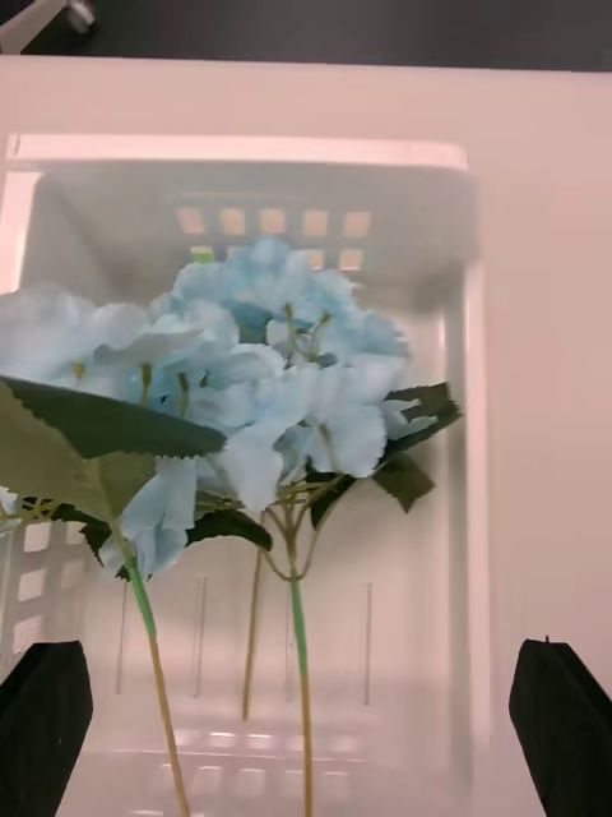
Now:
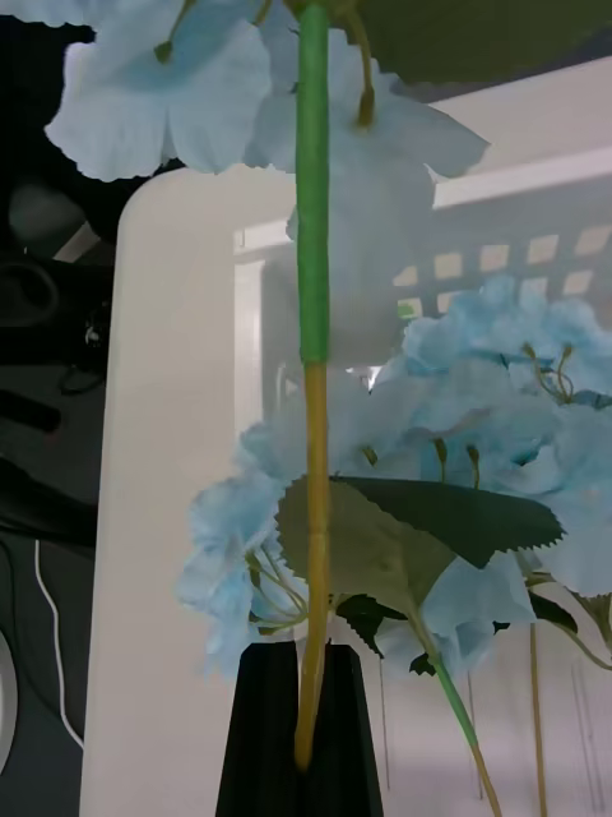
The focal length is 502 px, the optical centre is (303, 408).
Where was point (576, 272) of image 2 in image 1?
[349, 251]
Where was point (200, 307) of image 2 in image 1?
out of view
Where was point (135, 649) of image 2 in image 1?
out of view
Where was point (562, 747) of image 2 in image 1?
[270, 653]
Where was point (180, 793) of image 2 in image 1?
out of view
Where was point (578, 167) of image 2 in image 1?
[341, 154]
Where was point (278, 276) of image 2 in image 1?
[58, 193]
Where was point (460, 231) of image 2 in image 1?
[239, 189]
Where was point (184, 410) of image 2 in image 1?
out of view
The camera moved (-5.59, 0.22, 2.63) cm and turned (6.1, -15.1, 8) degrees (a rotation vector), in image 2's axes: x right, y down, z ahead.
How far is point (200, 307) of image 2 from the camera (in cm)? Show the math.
Same point in image 1: out of view, so can't triangulate
Depth: about 41.3 cm
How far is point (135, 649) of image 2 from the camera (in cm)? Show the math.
Same point in image 1: out of view, so can't triangulate
Depth: about 36.0 cm
